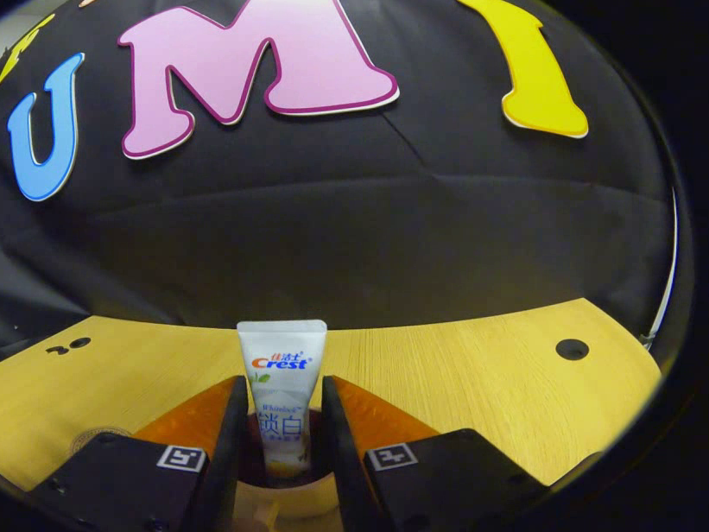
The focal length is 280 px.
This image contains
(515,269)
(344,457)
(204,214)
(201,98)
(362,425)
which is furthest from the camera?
(515,269)

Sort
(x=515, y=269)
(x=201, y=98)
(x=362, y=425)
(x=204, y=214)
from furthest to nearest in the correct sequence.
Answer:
1. (x=515, y=269)
2. (x=204, y=214)
3. (x=201, y=98)
4. (x=362, y=425)

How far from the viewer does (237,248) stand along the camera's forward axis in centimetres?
34.4

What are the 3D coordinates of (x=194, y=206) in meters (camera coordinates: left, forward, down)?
(0.203, 0.308, -0.088)

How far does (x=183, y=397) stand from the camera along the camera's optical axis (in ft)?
0.84

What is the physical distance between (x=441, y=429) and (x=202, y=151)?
1.395ft

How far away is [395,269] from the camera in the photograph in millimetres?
362

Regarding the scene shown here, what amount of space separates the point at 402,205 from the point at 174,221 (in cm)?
30.4

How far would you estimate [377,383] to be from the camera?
0.948 ft

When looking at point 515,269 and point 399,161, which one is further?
point 515,269

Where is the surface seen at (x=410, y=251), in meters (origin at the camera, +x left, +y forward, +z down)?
(-0.072, 0.349, -0.020)

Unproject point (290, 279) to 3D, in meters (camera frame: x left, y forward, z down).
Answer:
(0.087, 0.372, 0.021)

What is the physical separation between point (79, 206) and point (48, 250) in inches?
9.18

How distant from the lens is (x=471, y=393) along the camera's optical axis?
0.25m

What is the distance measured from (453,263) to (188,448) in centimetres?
35.7

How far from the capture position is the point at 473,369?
0.28m

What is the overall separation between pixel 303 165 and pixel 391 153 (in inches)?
4.01

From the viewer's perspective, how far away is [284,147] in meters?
0.28

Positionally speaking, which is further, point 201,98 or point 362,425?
point 201,98

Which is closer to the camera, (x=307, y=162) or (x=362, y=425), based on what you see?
(x=362, y=425)

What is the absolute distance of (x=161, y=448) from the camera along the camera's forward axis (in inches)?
2.06

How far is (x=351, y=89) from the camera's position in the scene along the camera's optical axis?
250mm

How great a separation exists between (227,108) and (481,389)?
447 millimetres
